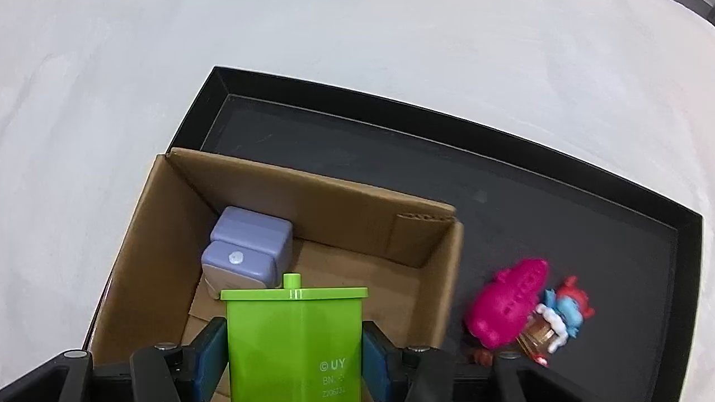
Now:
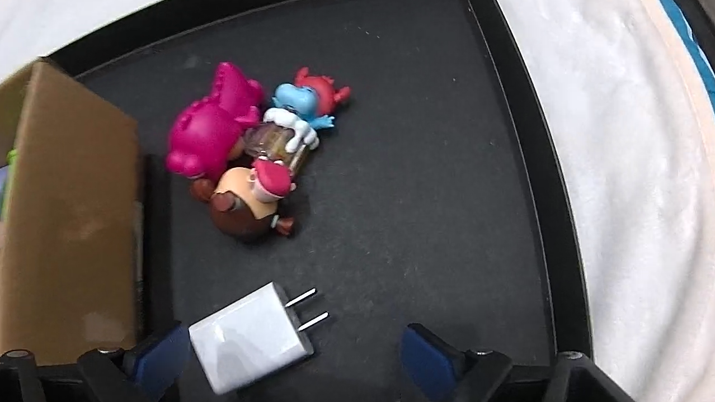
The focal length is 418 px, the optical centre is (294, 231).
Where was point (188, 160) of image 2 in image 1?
[491, 333]
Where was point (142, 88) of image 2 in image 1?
[426, 193]
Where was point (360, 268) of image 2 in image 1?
out of view
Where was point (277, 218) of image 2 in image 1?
hidden
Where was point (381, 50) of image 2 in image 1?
[616, 278]
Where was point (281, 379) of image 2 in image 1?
out of view
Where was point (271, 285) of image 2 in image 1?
out of view
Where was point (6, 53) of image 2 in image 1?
[211, 2]
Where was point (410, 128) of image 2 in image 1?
[610, 353]
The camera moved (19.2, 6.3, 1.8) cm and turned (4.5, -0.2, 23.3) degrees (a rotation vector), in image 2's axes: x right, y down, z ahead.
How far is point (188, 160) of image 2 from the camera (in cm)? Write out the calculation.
In image 1: (491, 333)
Lens distortion: too large to triangulate
Estimated depth ≈ 20.4 cm
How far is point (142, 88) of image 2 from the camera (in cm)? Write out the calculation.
In image 1: (426, 193)
Lens distortion: too large to triangulate
Estimated depth ≈ 27.5 cm
